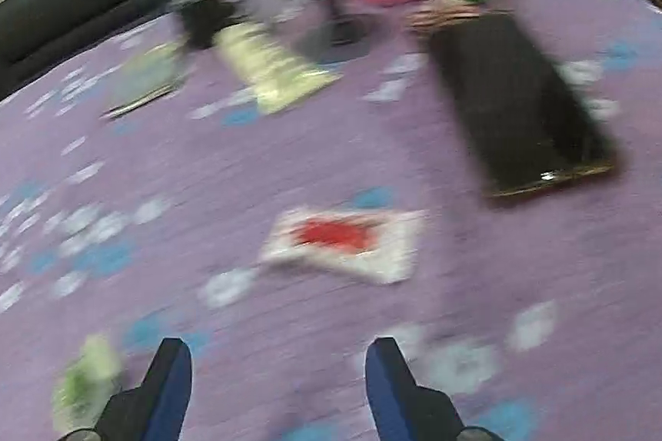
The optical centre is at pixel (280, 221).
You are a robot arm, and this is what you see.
Give three numbers, x, y, z, in m: the position of the red-and-white packet relative to the camera, with axes x right, y up, z forward.
Answer:
(0.042, -0.009, 0.219)
Estimate where the phone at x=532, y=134 is relative to the camera in 3D, returning x, y, z in m with axes x right, y up, z forward.
Answer:
(0.130, 0.048, 0.216)
